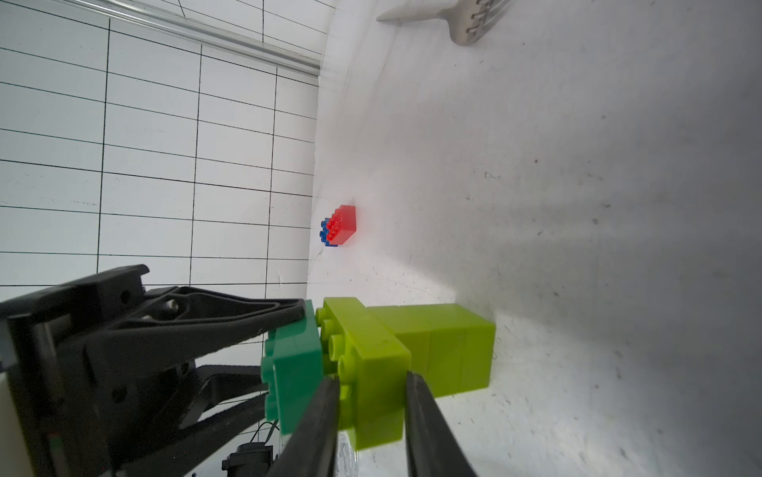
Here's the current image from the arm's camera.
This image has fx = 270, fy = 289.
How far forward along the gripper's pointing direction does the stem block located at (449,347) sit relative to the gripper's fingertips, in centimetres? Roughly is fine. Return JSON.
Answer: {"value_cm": 3}
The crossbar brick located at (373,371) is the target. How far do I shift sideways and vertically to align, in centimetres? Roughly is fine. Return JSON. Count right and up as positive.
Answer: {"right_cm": 0, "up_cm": 1}
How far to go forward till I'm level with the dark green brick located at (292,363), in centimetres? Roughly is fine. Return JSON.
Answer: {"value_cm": 1}
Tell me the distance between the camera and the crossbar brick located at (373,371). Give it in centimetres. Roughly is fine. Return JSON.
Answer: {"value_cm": 9}
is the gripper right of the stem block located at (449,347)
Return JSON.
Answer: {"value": false}
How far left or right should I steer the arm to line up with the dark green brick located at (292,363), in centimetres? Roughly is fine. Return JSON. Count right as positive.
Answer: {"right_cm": -3}
